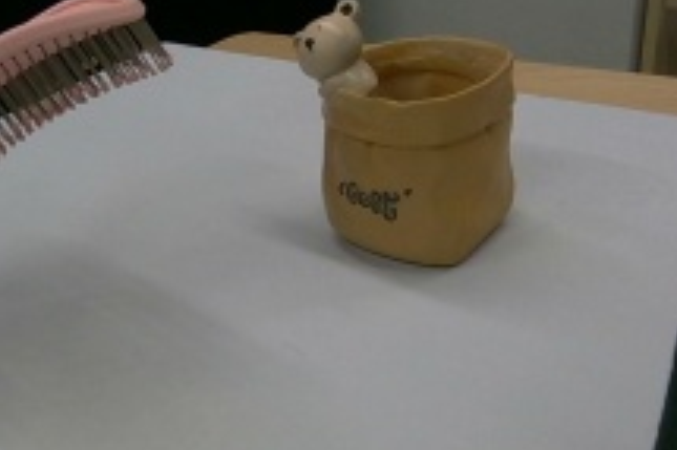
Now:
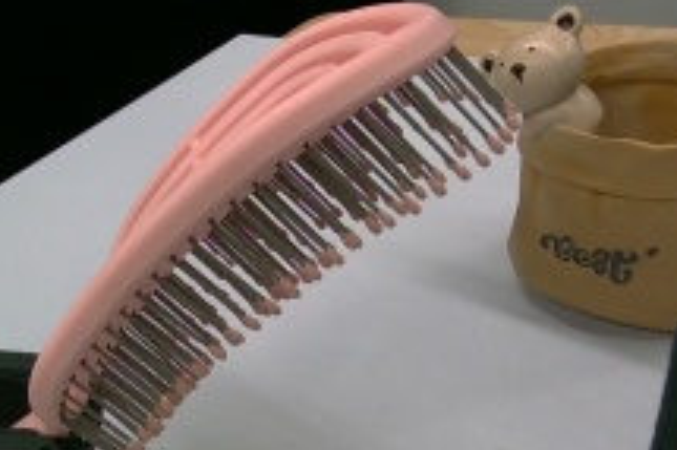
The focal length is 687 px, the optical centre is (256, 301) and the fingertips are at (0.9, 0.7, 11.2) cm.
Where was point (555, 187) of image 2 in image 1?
[344, 141]
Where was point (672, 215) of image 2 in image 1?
[418, 161]
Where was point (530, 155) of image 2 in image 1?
[328, 117]
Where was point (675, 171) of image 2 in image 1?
[413, 124]
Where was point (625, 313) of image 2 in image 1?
[398, 248]
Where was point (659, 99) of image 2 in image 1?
[437, 84]
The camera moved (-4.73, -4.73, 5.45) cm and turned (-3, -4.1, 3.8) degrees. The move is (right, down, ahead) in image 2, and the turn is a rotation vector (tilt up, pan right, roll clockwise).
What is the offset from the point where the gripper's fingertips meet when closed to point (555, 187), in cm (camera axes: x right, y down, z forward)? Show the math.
In image 1: (344, 141)
Lens distortion: small
With the camera's turn undone = (344, 141) rotated by (3, 4.1, -3.8) degrees = (384, 93)
Shift in x = 384 - 555 = -171 px
Pixels from centre = 384 - 256 = 128 px
Depth = (focal length * move right - pixels from centre * move ahead) / shift = (687 * (-4.73) - 128 * 5.45) / (-171) = (-3249.51 - 697.6) / (-171) = -3947.11 / (-171) = 23.1 cm
Right of the camera = (x - centre x) * depth / focal length = (555 - 256) * 23.1 / 687 = 10.1 cm
Down from the camera = (y - centre y) * depth / focal length = (187 - 301) * 23.1 / 687 = -3.8 cm
Offset = (right, down, depth) - fingertips = (10.1, -3.8, 23.1) - (0.9, 0.7, 11.2) = (9.2, -4.5, 11.9) cm
Is that point where the fingertips would close? no
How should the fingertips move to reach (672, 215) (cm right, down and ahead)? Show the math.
In image 1: (418, 161)
Lens distortion: small
With the camera's turn undone = (418, 161) rotated by (3, 4.1, -3.8) degrees = (462, 107)
Shift in x = 462 - 672 = -210 px
Pixels from centre = 462 - 256 = 206 px
Depth = (focal length * move right - pixels from centre * move ahead) / shift = (687 * (-4.73) - 206 * 5.45) / (-210) = (-3249.51 - 1122.7) / (-210) = -4372.21 / (-210) = 20.8 cm
Right of the camera = (x - centre x) * depth / focal length = (672 - 256) * 20.8 / 687 = 12.6 cm
Down from the camera = (y - centre y) * depth / focal length = (215 - 301) * 20.8 / 687 = -2.6 cm
Offset = (right, down, depth) - fingertips = (12.6, -2.6, 20.8) - (0.9, 0.7, 11.2) = (11.7, -3.3, 9.6) cm
Is that point where the fingertips would close? no
